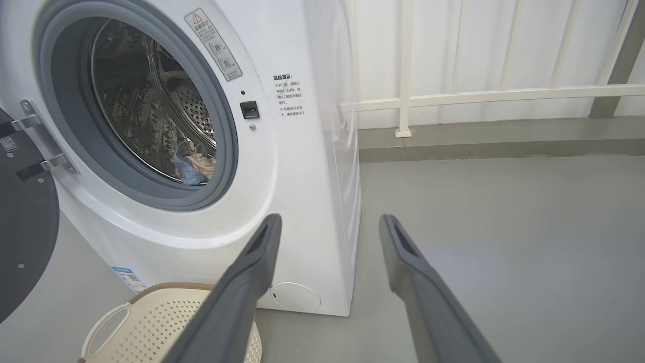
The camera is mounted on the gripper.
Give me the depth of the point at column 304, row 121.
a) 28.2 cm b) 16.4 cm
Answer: a) 28.2 cm
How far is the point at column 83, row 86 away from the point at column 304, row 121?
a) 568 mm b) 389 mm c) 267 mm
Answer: b) 389 mm
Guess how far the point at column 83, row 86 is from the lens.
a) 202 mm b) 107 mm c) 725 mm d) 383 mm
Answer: d) 383 mm
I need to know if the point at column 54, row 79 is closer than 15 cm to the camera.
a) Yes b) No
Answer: b) No
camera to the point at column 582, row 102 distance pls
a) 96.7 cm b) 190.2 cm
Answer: a) 96.7 cm
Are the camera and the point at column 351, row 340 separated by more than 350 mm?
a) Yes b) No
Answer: a) Yes
